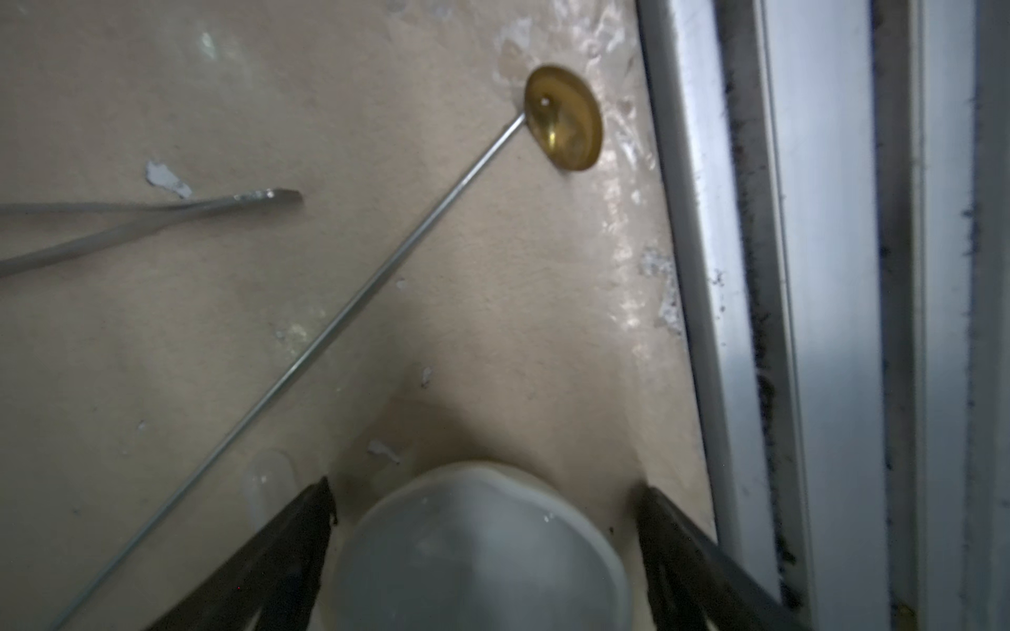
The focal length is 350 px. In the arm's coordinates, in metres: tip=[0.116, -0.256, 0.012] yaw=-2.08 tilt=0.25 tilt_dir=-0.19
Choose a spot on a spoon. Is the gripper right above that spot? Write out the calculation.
Spoon: at (338, 318)
Where the gripper would land: (483, 494)
Gap right in the picture ~ -0.036 m
Gap up in the picture ~ 0.048 m
Picture right, in the arm's axes = (cos(yaw), sin(yaw)) = (cos(-2.08), sin(-2.08)) = (-0.487, -0.873)
Picture up, in the arm's axes = (-sin(yaw), cos(yaw)) = (0.873, -0.487)
Move = gap right * picture right + gap up * picture up = -0.036 * (-0.487, -0.873) + 0.048 * (0.873, -0.487) = (0.059, 0.008) m
Goal = tip + move = (0.116, -0.256) + (0.059, 0.008) = (0.175, -0.248) m
Length of the move = sqrt(0.059**2 + 0.008**2) = 0.060 m
Lined up (within 0.02 m)? 0.060 >= 0.02, so no
